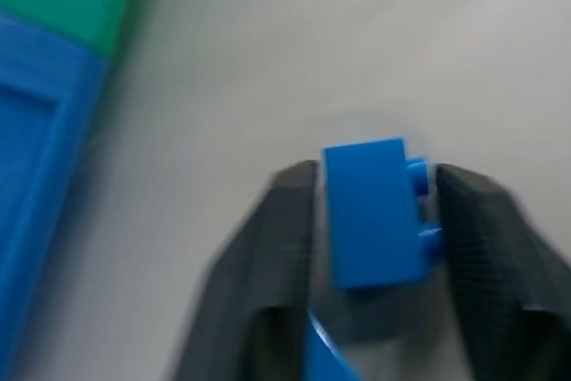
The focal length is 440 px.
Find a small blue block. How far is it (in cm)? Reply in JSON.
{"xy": [374, 187], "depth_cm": 10.0}
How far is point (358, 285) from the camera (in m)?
0.10
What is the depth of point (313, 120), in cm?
11.6
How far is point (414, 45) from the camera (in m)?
0.12
